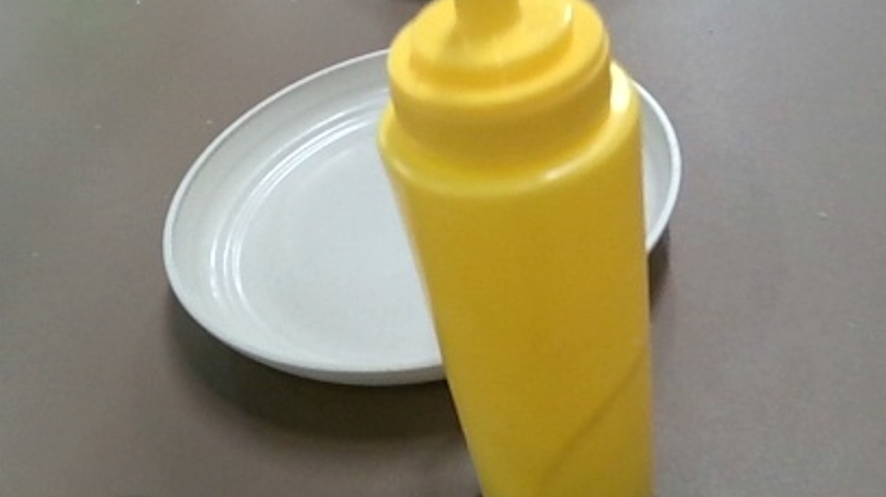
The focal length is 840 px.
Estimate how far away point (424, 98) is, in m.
0.135
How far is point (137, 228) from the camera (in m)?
0.371
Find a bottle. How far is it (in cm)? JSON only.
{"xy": [509, 137], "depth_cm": 13.3}
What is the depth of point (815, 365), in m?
0.260
